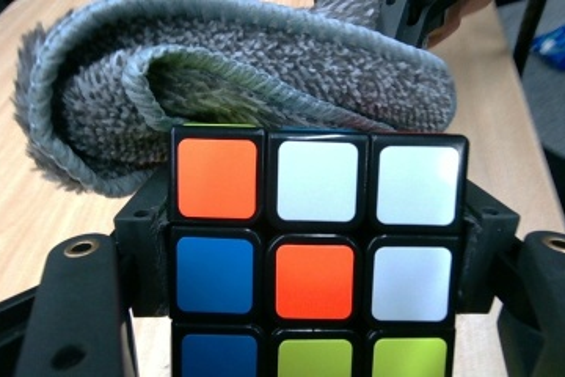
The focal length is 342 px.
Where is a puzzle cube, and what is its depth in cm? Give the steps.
Pixel: (314, 259)
Edges: (168, 251), (458, 256)
Size in pixels = √((458 - 168)² + (256 - 251)²) = 290 px
True size ≈ 6.5 cm
Distance = focal length · true size / size in pixels = 342 · 6.5 / 290 = 7.7 cm
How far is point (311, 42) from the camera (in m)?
0.10
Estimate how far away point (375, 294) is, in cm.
7.6
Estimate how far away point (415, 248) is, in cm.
7.5
